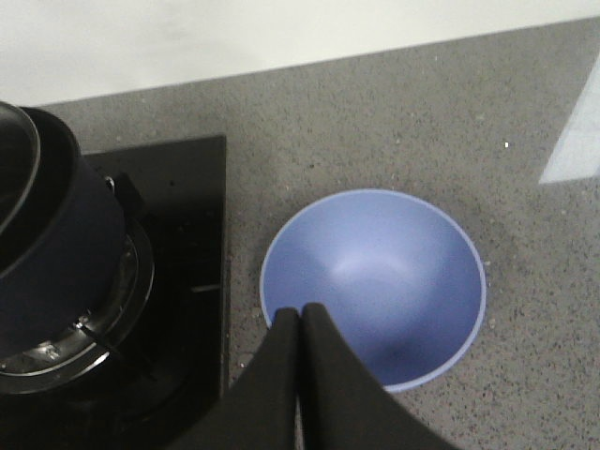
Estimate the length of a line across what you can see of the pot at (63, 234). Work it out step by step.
True size ~ 14.2 cm
Opposite edges: (62, 122), (62, 329)
Size in the image = 329 - 122 = 207 px
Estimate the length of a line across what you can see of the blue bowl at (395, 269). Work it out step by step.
True size ~ 14.9 cm
Opposite edges: (282, 228), (475, 333)
Size in the image = sqrt((475 - 282)**2 + (333 - 228)**2) = 220 px
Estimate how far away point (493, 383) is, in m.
0.33
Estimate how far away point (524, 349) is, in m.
0.34
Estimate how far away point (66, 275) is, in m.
0.30
